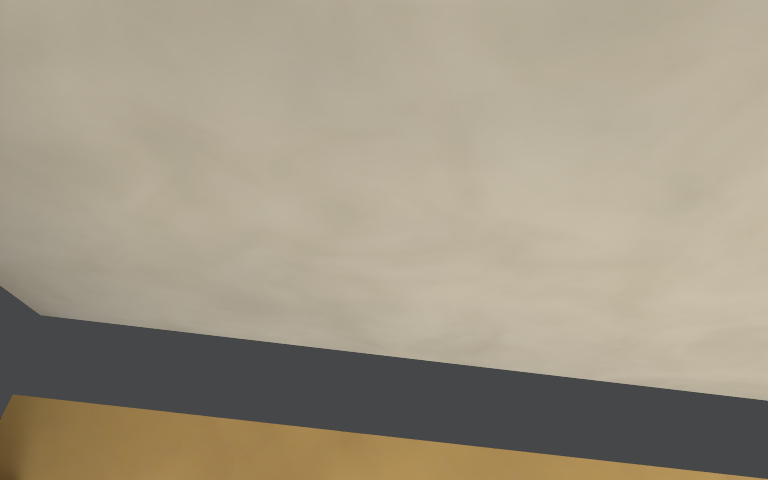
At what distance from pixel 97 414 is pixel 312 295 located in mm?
1003

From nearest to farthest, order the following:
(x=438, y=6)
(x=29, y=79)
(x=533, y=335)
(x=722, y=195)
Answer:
(x=438, y=6)
(x=29, y=79)
(x=722, y=195)
(x=533, y=335)

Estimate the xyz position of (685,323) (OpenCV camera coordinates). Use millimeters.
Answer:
(956, 265, 1461)

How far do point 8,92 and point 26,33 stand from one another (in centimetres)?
18.0

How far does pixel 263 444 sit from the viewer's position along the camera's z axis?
1751 millimetres

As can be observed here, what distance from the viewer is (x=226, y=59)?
776 millimetres

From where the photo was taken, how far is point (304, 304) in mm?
1599

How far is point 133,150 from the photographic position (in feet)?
3.259

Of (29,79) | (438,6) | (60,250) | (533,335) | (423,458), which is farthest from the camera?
(423,458)

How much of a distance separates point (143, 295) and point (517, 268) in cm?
129.9

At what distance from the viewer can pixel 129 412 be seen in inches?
69.55

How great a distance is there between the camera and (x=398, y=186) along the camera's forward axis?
40.01 inches

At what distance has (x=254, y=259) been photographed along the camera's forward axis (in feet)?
4.452

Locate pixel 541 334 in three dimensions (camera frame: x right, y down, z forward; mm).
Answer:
(559, 336, 1636)

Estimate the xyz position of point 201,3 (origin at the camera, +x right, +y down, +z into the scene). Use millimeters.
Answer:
(-275, -357, 695)

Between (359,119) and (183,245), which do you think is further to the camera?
(183,245)

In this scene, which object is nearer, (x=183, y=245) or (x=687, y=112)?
(x=687, y=112)

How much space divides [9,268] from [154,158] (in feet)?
3.237

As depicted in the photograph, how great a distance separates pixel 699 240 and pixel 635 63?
581 millimetres

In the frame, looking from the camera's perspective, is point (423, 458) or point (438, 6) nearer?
point (438, 6)

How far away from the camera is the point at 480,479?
1.756 m

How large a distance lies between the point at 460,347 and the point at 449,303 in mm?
401

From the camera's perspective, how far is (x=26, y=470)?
1635mm
